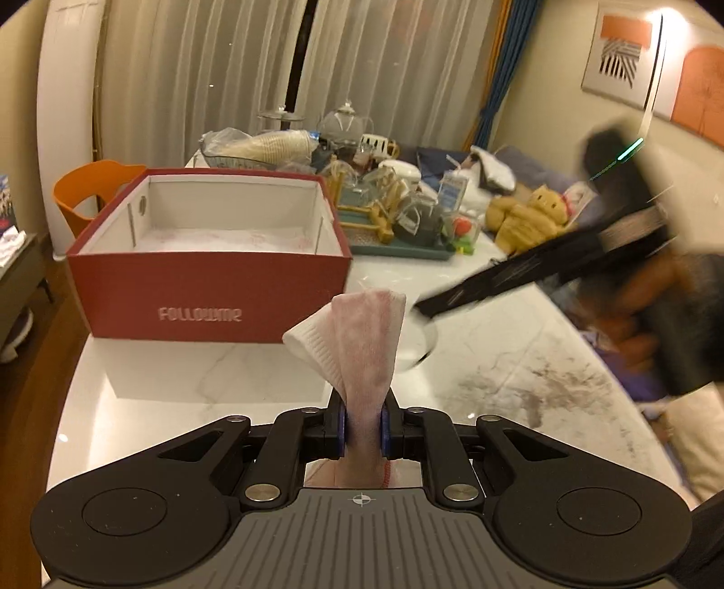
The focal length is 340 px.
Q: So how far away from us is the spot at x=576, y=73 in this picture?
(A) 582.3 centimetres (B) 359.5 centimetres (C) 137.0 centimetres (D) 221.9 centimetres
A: C
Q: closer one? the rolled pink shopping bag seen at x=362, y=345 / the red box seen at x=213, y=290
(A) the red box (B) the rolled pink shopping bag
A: B
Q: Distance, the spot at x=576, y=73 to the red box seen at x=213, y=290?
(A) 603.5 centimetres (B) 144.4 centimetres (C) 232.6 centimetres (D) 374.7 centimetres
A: C
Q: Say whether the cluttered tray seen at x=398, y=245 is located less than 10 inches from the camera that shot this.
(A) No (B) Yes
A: A
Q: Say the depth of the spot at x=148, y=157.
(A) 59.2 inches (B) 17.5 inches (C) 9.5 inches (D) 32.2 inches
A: A
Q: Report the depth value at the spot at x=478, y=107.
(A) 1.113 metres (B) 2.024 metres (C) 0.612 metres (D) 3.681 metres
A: B
